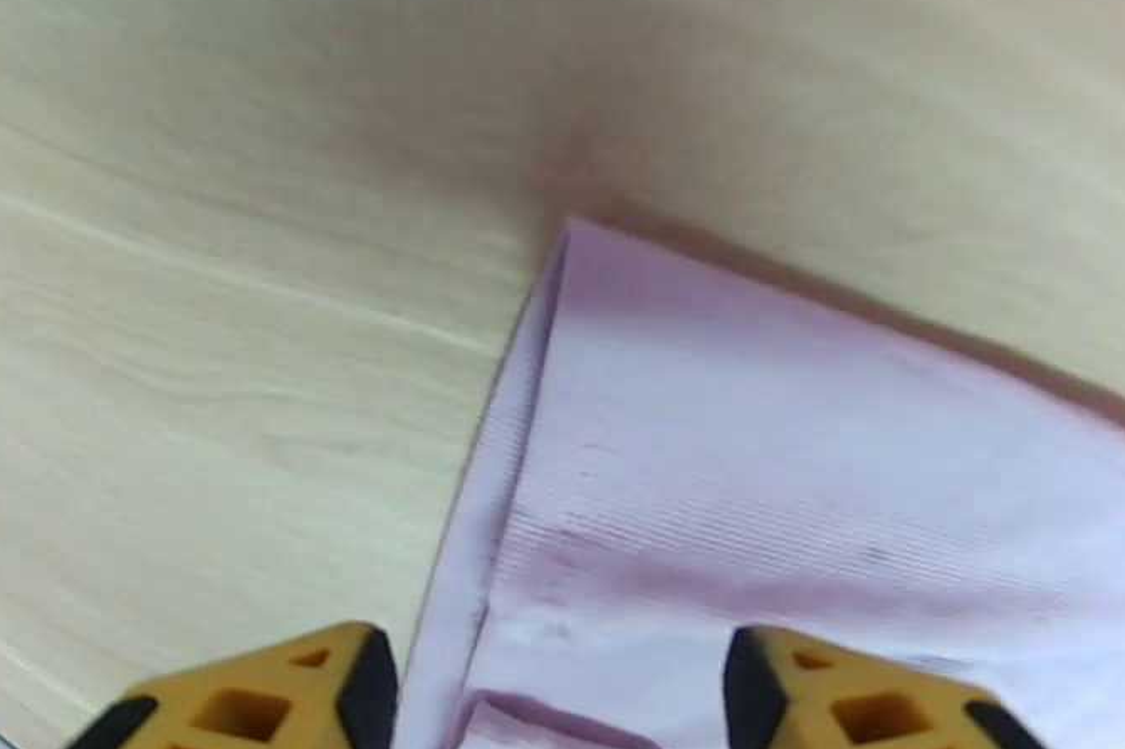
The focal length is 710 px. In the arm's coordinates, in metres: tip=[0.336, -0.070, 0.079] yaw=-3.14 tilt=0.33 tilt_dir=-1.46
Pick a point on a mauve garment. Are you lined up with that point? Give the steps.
Mauve garment: at (813, 494)
Spot straight below the gripper: (570, 474)
Error right in the picture ≈ 0.059 m
Error up in the picture ≈ -0.006 m
Picture right, in the arm's axes = (cos(yaw), sin(yaw)) = (cos(-3.14), sin(-3.14)) = (-1.000, -0.002)
Picture up, in the arm's axes = (-sin(yaw), cos(yaw)) = (0.002, -1.000)
Move = error right * picture right + error up * picture up = 0.059 * (-1.000, -0.002) + (-0.006) * (0.002, -1.000) = (-0.059, 0.006) m
Target = tip + move = (0.336, -0.070) + (-0.059, 0.006) = (0.277, -0.064) m
Length of the move = sqrt((-0.059)^2 + 0.006^2) = 0.059 m
Lined up (within 0.02 m)? 0.059 >= 0.02, so no
